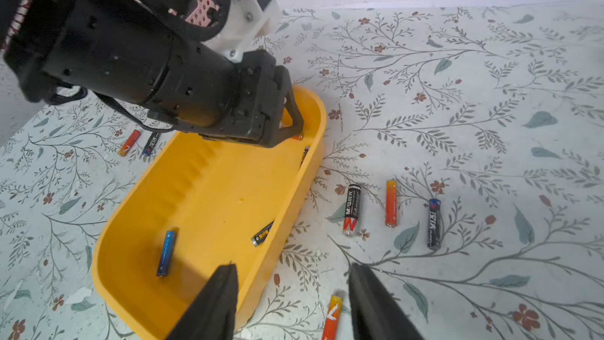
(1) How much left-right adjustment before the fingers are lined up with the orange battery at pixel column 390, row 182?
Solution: To be in line with the orange battery at pixel column 390, row 182, the fingertips should slide 4 inches right.
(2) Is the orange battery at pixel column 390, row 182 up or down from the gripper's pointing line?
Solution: In the gripper's own frame, pointing straight at the orange battery at pixel column 390, row 182 requires the gripper to move down.
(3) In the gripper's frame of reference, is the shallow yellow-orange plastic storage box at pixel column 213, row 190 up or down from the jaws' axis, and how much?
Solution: The up/down offset of the shallow yellow-orange plastic storage box at pixel column 213, row 190 from the tool axis, in the gripper frame, is 4 inches down.
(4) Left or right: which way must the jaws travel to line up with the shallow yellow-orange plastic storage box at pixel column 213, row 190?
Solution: For alignment with the shallow yellow-orange plastic storage box at pixel column 213, row 190, the direction of travel is left.
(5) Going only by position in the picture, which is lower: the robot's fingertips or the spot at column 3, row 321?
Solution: In the picture, the spot at column 3, row 321 appears lower than the robot's fingertips.
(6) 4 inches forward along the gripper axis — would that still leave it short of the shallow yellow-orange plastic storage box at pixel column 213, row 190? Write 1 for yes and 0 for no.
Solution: 1
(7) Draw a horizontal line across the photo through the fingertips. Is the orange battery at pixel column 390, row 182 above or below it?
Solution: The orange battery at pixel column 390, row 182 appears above the fingertips in the photo.
